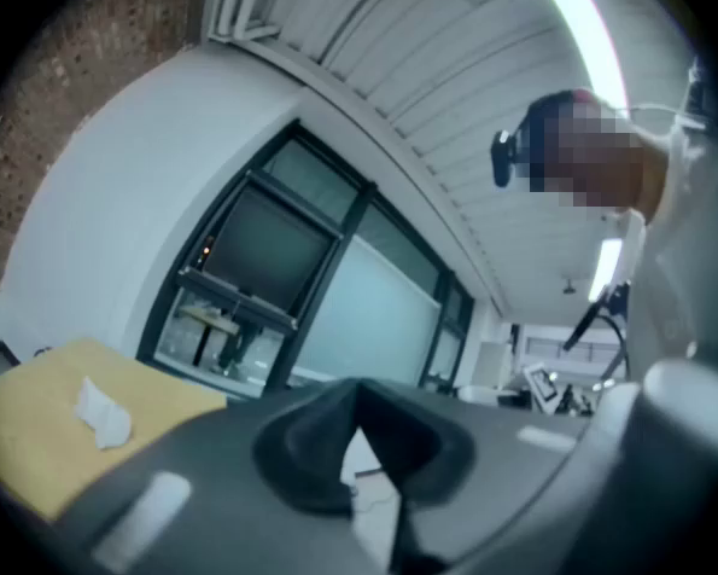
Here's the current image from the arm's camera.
Which of the two, pixel (x=521, y=327) or pixel (x=381, y=288), is further from the camera?
Answer: pixel (x=521, y=327)
If I'm looking through this camera, how far away is pixel (x=372, y=288)? (Unit: meters)
Answer: 1.76 m
Camera distance of pixel (x=352, y=367)? (Unit: meters)
Answer: 1.65 m
I want to know how far pixel (x=214, y=321) is from the camera. (Unit: meters)
Answer: 1.37 m
how far is pixel (x=352, y=367) from pixel (x=214, y=321) in real life
(Unit: meters)
Answer: 1.36 m
How far would I have to move to get from pixel (x=372, y=288) to pixel (x=237, y=348) in a straight line? (Unit: meters)
Answer: 1.40 m
How far off is pixel (x=237, y=348) from whoever took this picture? (Unit: meters)
Answer: 1.45 m
From this vantage point, how far off is pixel (x=349, y=158)? (Unit: meters)
Answer: 1.55 m
